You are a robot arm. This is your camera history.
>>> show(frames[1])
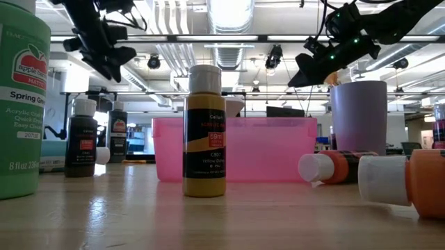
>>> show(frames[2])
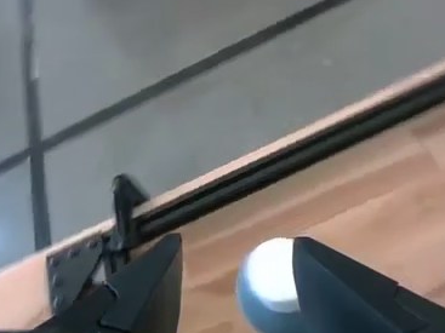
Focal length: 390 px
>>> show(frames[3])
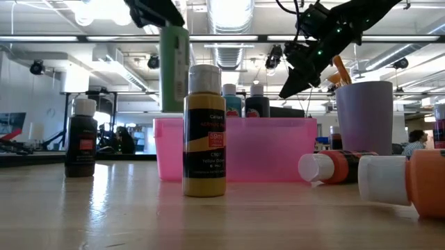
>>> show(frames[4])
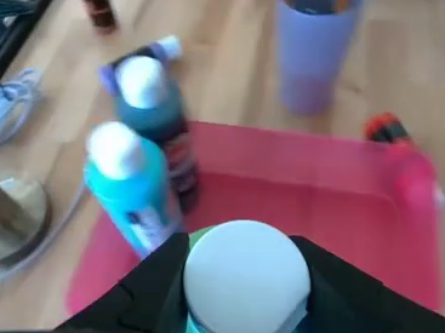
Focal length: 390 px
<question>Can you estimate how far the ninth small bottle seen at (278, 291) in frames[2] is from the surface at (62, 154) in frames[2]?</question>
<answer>1.63 m</answer>
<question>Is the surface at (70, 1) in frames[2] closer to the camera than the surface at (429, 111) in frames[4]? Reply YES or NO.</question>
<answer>NO</answer>
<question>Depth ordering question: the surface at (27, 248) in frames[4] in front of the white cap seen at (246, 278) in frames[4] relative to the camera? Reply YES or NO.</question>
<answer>NO</answer>
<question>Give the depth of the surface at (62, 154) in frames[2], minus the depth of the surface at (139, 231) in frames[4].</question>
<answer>1.39 m</answer>
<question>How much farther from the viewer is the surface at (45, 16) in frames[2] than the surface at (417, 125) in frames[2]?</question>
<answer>1.90 m</answer>
